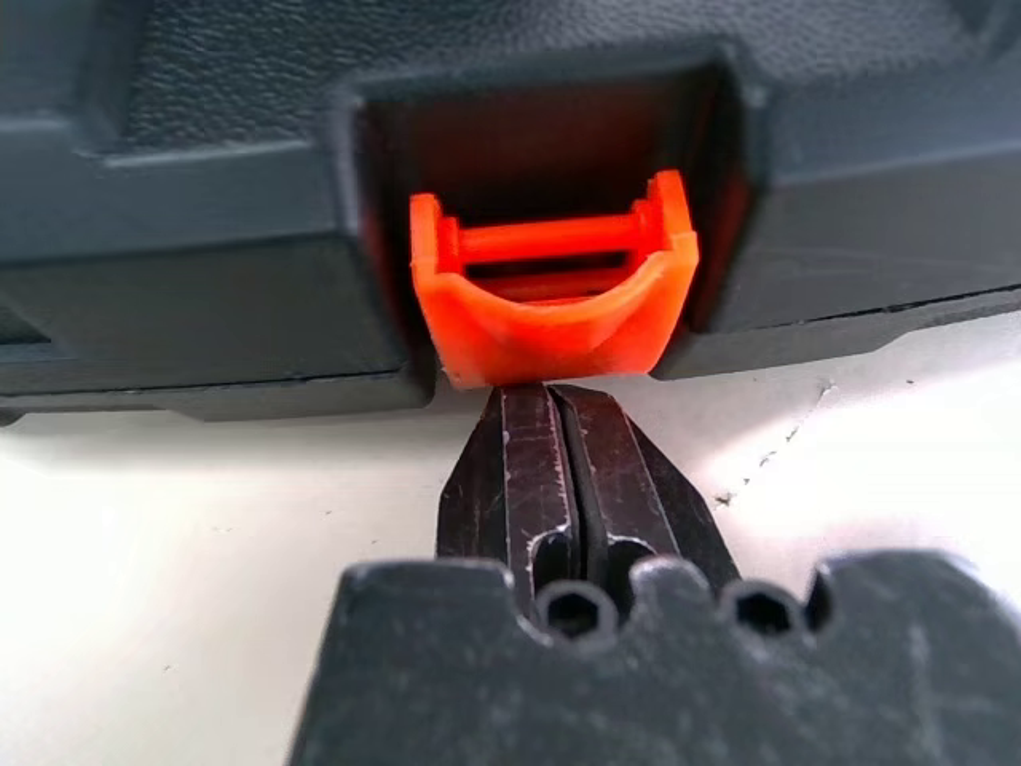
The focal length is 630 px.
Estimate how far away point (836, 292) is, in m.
0.070
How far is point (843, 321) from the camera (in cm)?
7.9
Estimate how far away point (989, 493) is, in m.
0.100
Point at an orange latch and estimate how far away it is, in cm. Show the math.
Position in the image: (530, 318)
Endpoints: (419, 293), (695, 268)
Apparent size = sqrt((695 - 419)^2 + (293 - 268)^2) = 277 px
Physical size ≈ 2.6 cm
Depth = focal length * physical size / apparent size = 630 * 2.6 / 277 = 5.9 cm
